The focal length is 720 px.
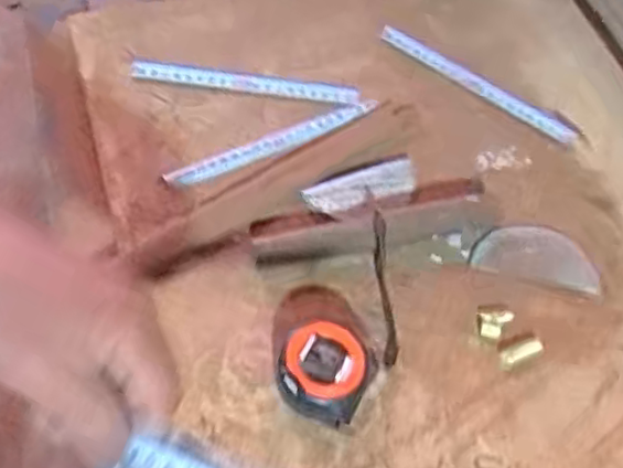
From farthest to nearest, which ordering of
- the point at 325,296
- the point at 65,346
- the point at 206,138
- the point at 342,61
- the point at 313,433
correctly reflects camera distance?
the point at 342,61, the point at 206,138, the point at 325,296, the point at 313,433, the point at 65,346

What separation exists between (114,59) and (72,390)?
378mm

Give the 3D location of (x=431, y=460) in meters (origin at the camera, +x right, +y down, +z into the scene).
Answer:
(0.077, 0.146, 0.470)

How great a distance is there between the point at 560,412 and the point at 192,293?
0.874 ft

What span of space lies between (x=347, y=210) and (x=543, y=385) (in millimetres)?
190

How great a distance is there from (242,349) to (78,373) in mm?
191

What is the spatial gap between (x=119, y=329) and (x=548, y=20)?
56.4 cm

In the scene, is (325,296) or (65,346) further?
(325,296)

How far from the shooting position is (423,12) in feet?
2.332

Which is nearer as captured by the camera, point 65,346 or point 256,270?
point 65,346

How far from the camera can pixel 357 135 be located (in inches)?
24.03

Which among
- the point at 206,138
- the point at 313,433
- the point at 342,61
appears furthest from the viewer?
the point at 342,61

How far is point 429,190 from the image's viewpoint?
0.573 metres

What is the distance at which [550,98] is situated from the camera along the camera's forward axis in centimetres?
69.0

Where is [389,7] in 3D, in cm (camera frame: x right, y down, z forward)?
(7.6, -22.1, 71.0)

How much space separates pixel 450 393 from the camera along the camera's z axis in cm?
49.8

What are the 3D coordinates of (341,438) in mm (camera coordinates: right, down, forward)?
(19, 132, 468)

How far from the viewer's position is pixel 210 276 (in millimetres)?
518

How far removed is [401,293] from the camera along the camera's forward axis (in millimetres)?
535

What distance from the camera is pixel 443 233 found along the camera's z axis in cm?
55.8

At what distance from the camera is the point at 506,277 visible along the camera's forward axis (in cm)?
55.5

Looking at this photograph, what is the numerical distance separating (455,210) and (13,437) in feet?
3.207
